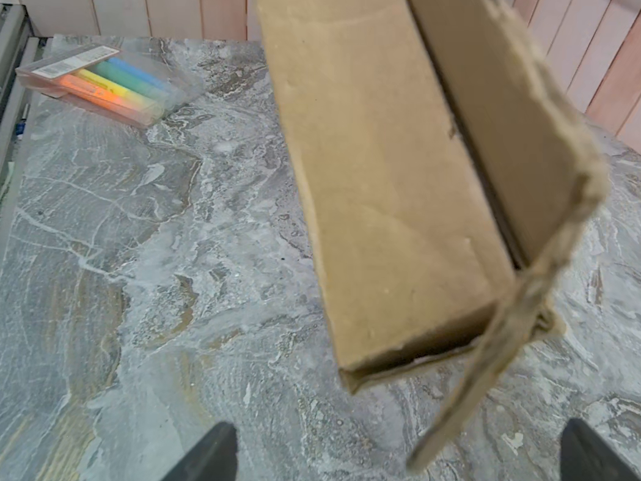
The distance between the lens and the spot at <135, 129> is 0.43 metres.
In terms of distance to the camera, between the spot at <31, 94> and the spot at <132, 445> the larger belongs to the spot at <31, 94>.
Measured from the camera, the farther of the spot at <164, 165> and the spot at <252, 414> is the spot at <164, 165>.
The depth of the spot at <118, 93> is 0.44 metres.
